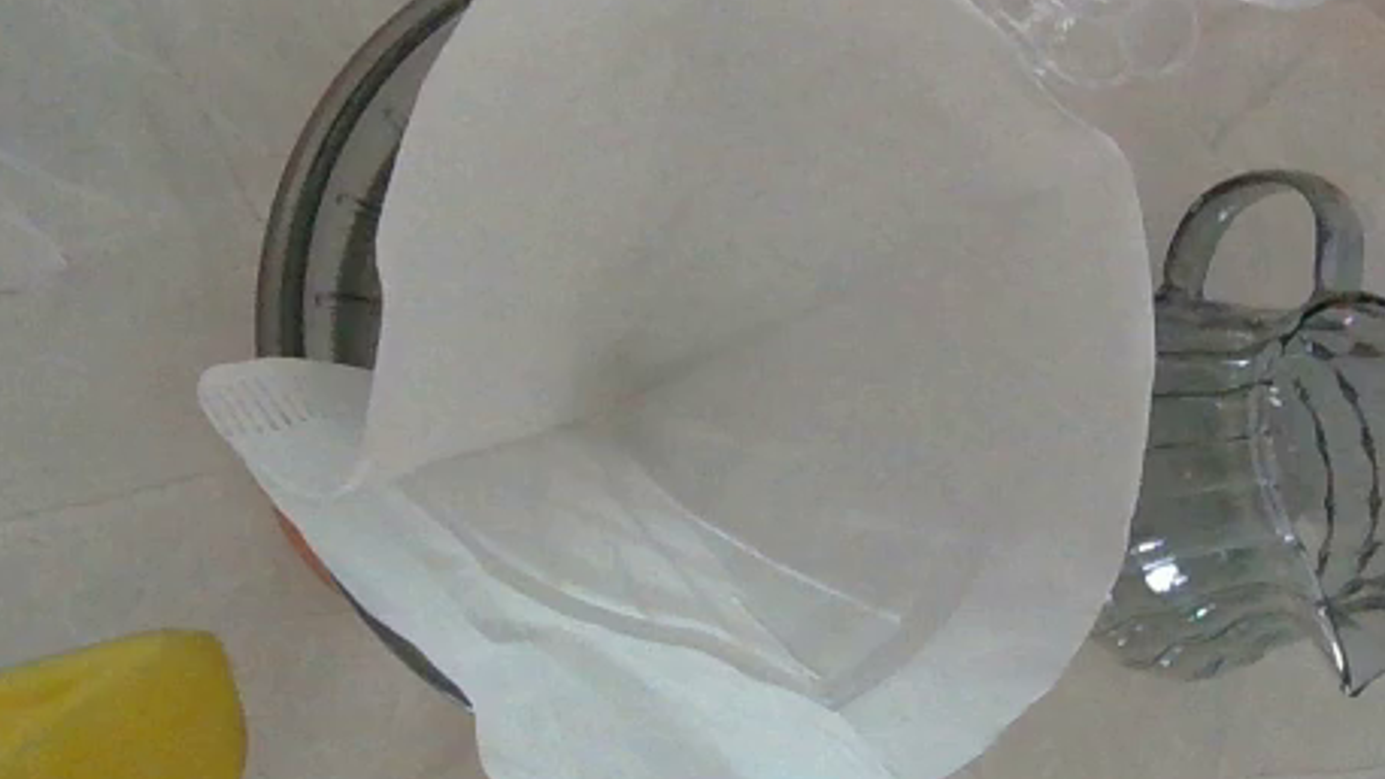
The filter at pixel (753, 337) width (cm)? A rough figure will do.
9 centimetres.
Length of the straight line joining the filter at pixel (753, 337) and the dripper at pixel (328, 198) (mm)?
78 millimetres.
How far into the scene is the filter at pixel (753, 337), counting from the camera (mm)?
193 millimetres.
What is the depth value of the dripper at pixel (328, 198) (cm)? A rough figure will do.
13 centimetres.
